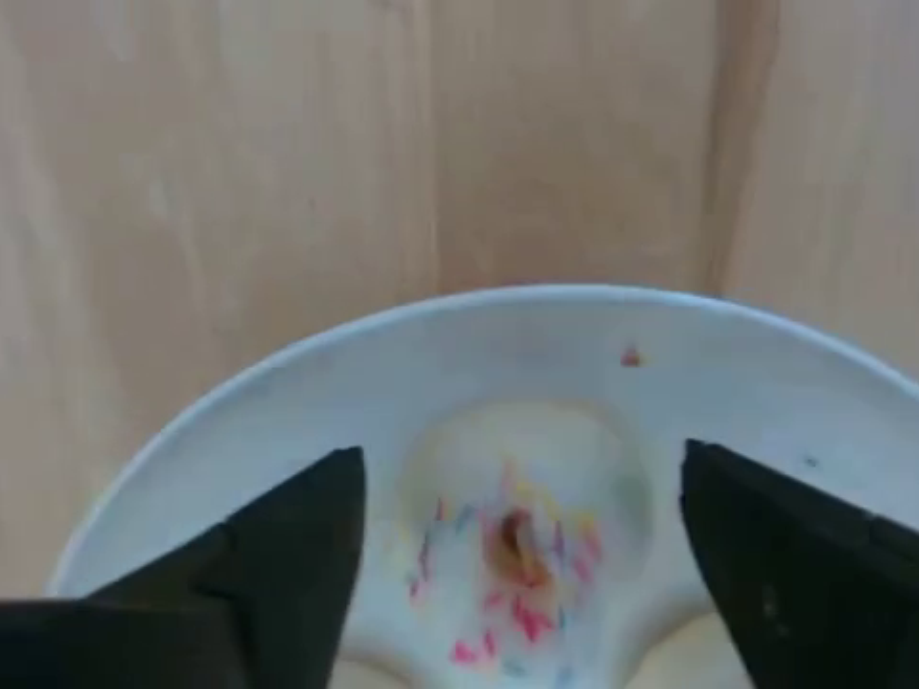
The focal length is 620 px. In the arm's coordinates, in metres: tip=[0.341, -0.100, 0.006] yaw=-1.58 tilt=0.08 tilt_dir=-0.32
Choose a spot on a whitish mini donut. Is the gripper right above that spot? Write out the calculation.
Whitish mini donut: pixel (512, 555)
Spot straight below the gripper: (514, 442)
Error right in the image ≈ 0.000 m
Error up in the image ≈ -0.026 m
Image right, in the arm's axes = (cos(yaw), sin(yaw)) = (cos(-1.58), sin(-1.58)) = (-0.009, -1.000)
Image up, in the arm's axes = (-sin(yaw), cos(yaw)) = (1.000, -0.009)
Move = error right × image right + error up × image up = 0.000 × (-0.009, -1.000) + (-0.026) × (1.000, -0.009) = (-0.026, 0.000) m
New position = tip + move = (0.341, -0.100) + (-0.026, 0.000) = (0.315, -0.100) m
Distance to move = √((-0.026)² + 0.000²) = 0.026 m
Lined up (within 0.02 m)? 0.026 ≥ 0.02, so no
